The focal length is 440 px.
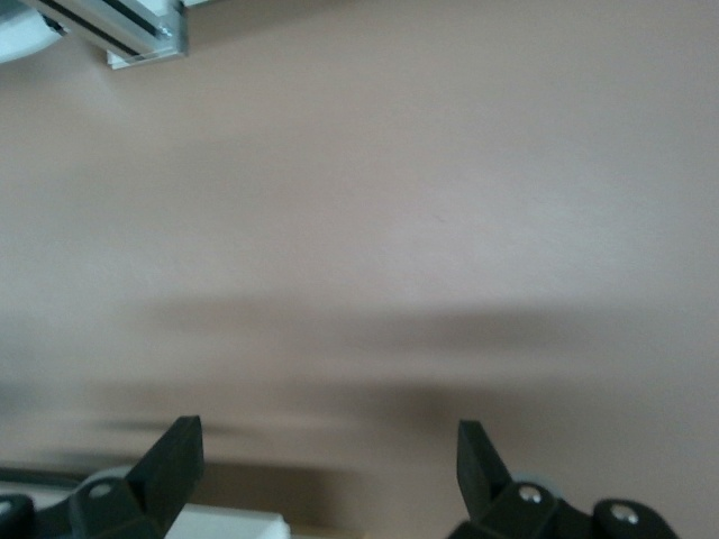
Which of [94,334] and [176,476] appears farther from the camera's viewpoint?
[94,334]

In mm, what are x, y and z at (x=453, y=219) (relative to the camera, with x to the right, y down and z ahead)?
(69, -39, 328)

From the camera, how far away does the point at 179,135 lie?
15.86 inches

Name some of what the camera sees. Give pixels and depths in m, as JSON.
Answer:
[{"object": "aluminium rail", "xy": [114, 32], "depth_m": 0.371}]

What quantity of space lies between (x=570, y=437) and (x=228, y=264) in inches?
11.96

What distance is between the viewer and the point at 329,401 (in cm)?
35.8

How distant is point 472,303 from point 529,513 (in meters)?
0.23

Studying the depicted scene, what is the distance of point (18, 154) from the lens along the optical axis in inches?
18.25

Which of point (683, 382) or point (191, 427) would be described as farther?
point (683, 382)

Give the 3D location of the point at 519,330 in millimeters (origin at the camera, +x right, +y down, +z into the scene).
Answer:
(114, 43, 314)

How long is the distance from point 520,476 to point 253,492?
22.5 cm

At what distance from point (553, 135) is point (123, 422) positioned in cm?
45.8

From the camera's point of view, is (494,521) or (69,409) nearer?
(494,521)

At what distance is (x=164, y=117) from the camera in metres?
0.41

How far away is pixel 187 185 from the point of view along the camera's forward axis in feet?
1.31

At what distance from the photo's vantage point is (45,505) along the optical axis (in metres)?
0.37

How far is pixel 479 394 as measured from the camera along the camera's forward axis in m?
0.32

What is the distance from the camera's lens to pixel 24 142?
1.512 ft
